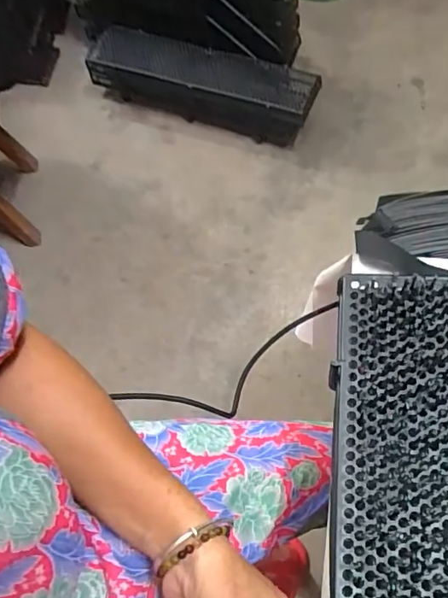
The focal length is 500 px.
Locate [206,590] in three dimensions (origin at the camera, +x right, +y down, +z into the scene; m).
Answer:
(-0.013, 0.192, 0.302)

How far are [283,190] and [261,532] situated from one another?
1.10 metres

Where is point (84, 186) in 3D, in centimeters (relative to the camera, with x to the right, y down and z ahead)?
(-34.6, -26.8, 155.5)

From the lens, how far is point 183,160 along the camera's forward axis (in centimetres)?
156.4

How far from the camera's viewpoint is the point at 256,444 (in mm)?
526

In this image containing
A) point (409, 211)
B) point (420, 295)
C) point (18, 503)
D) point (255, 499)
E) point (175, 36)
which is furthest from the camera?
point (175, 36)

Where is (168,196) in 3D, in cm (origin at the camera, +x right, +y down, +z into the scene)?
(-12.2, -23.9, 145.5)

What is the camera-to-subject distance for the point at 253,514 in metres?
0.49

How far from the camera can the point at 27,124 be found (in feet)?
5.39

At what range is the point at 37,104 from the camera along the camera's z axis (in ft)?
5.38

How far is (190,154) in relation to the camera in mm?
1566

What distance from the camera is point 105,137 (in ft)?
5.22

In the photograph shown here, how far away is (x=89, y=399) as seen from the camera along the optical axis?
38.4 cm

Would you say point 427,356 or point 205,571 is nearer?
point 205,571

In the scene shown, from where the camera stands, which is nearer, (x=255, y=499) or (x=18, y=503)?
(x=18, y=503)

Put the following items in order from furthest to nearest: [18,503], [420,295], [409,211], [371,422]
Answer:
1. [409,211]
2. [420,295]
3. [371,422]
4. [18,503]

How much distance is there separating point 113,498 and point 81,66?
1.49m

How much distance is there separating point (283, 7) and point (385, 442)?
1.36 meters

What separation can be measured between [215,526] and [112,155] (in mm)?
1349

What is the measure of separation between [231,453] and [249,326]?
2.392 ft

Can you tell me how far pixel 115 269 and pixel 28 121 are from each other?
52.5 centimetres

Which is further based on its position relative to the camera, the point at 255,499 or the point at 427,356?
the point at 255,499

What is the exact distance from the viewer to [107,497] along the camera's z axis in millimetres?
354
